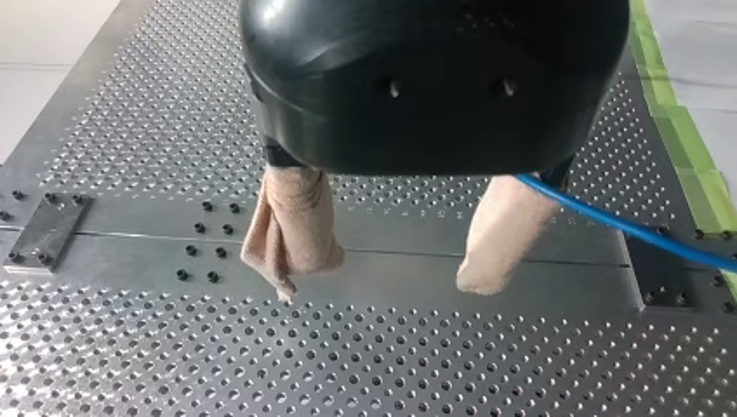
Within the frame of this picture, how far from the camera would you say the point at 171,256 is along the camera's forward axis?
540 mm

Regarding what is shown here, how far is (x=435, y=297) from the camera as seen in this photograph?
51.2 cm

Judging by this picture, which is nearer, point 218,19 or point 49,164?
point 49,164

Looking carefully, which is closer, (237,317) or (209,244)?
(237,317)

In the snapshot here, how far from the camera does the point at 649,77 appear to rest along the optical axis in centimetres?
74.0

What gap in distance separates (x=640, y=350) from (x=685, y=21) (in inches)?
24.23

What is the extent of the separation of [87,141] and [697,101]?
0.787m

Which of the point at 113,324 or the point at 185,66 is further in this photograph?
the point at 185,66

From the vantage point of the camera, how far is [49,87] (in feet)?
5.860

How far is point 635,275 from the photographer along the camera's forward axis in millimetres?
525

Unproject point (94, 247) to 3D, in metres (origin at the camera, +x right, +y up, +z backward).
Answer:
(-0.288, -0.023, -0.546)

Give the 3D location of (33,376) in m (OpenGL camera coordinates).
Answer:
(-0.296, -0.131, -0.459)

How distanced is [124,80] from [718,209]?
2.484 feet

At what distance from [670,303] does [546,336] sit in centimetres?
12.7

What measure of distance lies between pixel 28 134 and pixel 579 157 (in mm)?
674

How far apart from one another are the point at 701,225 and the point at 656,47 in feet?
1.137

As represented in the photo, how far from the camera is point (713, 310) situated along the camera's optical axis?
1.658 ft

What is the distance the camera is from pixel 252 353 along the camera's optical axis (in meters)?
0.474

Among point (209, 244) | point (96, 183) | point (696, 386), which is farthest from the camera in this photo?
point (96, 183)

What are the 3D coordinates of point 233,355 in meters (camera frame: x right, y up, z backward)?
(-0.126, -0.117, -0.473)

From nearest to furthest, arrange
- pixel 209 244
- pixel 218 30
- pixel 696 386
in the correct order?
pixel 696 386, pixel 209 244, pixel 218 30

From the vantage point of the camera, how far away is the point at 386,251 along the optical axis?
0.547 meters

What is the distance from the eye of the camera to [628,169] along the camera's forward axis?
2.050 ft
